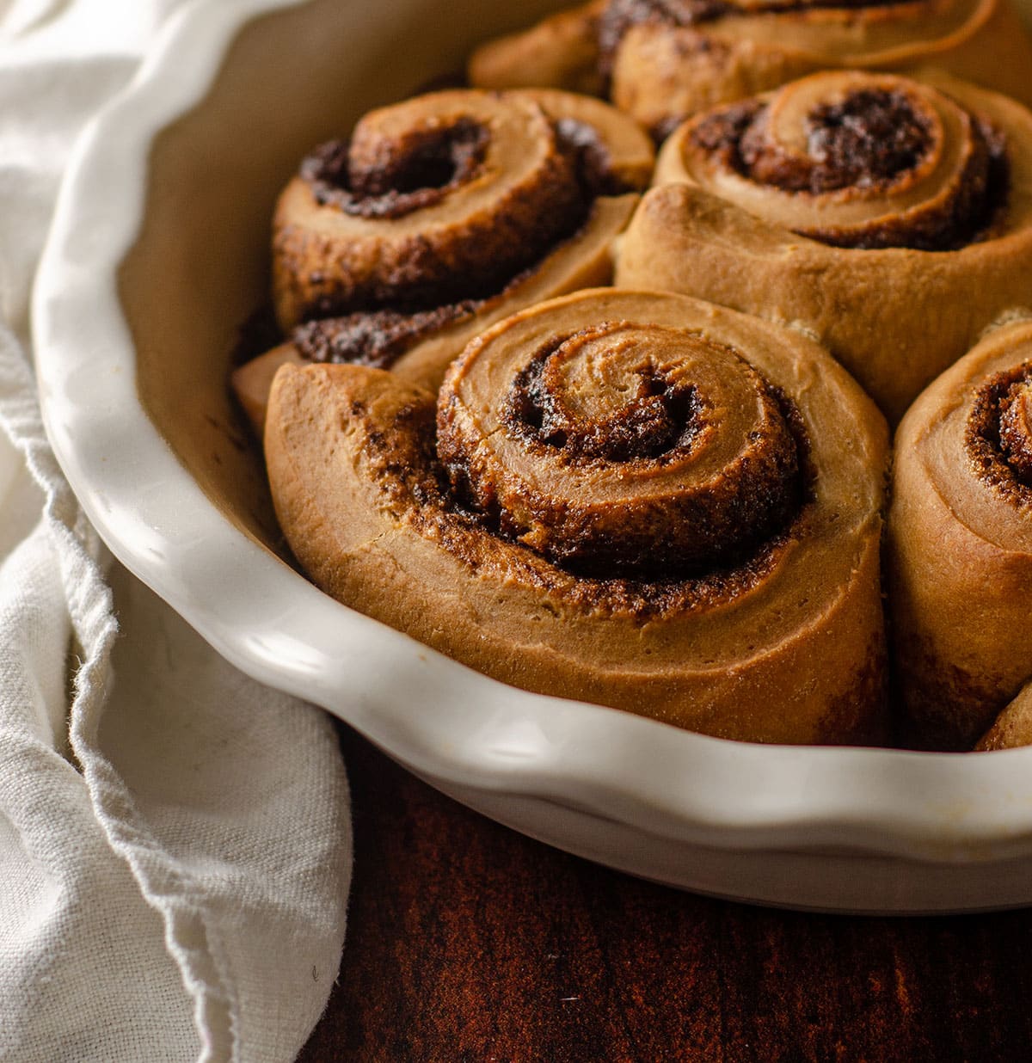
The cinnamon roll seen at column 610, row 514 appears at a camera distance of twenty-seven centimetres.
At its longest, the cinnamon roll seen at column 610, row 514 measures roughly nine centimetres.
